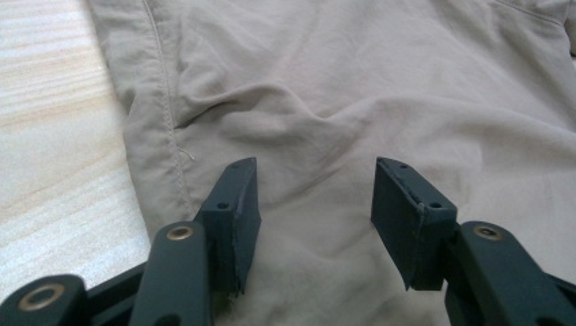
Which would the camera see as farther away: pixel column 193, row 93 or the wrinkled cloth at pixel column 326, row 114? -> wrinkled cloth at pixel column 326, row 114
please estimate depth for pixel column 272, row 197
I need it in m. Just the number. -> 0.101
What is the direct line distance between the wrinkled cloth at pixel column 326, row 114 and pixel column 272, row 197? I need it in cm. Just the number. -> 5.5
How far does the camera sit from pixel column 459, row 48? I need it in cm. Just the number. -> 21.3
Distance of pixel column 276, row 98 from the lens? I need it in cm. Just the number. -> 12.7
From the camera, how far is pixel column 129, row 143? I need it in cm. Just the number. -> 9.5
